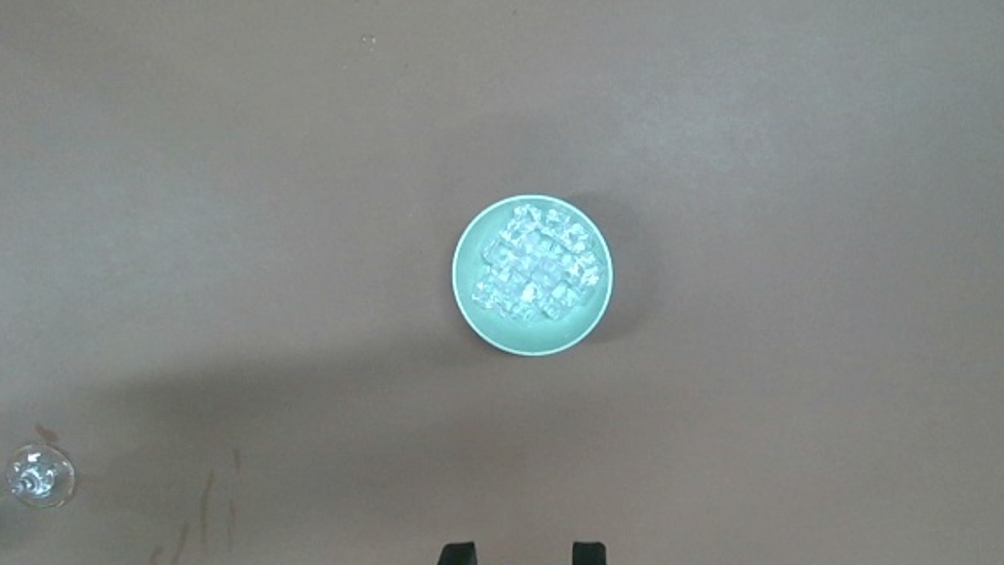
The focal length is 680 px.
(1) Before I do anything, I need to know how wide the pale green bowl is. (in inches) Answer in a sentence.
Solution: Edge to edge, the pale green bowl spans 5.3 in.
